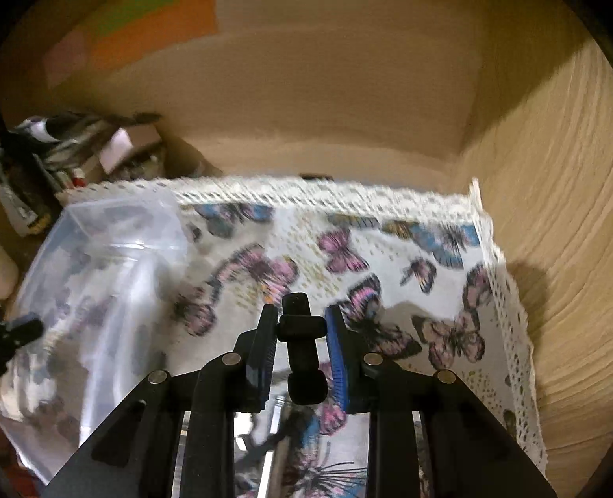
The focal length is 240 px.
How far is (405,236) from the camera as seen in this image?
23.6 cm

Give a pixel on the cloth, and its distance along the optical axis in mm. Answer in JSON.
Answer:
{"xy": [384, 269], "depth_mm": 212}

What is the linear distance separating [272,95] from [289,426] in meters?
0.327

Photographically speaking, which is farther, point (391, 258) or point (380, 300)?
point (391, 258)

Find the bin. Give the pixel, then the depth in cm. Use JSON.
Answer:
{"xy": [109, 245], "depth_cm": 22.2}

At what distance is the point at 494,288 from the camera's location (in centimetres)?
18.1

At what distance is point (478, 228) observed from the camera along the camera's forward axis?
0.704 ft

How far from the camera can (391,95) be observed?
231 mm

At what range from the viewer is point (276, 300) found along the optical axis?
19.4cm

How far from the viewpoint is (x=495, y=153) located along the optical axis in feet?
0.602

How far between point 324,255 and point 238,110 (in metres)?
0.214

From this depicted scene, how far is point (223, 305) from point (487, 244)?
255mm

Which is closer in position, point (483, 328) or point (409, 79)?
point (483, 328)

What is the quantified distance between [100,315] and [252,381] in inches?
8.31

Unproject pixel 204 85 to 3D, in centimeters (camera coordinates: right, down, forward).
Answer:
(-12.7, -20.8, 23.7)

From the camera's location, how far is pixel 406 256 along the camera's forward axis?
8.66 inches

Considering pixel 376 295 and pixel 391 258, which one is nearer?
pixel 376 295

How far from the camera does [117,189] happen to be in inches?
9.30

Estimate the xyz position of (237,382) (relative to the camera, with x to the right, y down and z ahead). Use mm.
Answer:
(-23, 44, 70)
